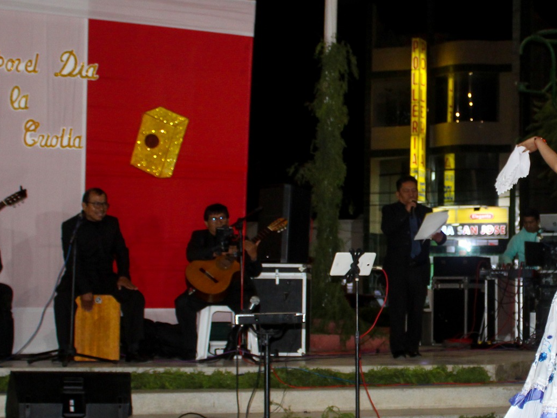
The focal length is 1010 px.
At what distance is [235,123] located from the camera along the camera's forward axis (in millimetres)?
10576

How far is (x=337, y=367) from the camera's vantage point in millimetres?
8630

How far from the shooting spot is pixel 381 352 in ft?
34.4

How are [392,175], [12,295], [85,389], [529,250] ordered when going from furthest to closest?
[392,175]
[529,250]
[12,295]
[85,389]

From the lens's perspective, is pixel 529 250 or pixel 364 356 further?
pixel 529 250

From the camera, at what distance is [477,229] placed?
1396 inches

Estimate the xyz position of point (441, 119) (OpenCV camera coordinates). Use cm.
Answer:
(629, -346, 3885)

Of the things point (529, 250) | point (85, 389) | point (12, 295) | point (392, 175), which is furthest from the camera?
point (392, 175)

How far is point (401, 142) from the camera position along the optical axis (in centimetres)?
3876

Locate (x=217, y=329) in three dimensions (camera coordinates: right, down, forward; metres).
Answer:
(-0.58, 1.16, 9.74)

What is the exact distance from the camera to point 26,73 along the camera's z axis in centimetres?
993

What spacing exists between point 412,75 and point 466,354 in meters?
27.9

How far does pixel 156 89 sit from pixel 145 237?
1.50 m

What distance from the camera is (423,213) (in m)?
9.83

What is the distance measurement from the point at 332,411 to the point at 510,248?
5939mm

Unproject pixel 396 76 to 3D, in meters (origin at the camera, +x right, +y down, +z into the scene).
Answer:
(4.61, -5.12, 39.31)

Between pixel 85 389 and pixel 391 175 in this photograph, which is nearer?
pixel 85 389

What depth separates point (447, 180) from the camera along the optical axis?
1521 inches

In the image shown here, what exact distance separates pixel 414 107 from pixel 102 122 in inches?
1091

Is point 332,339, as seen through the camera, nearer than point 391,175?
Yes

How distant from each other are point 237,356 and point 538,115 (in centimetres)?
1643

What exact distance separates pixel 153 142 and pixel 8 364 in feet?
9.12

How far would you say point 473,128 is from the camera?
3794cm
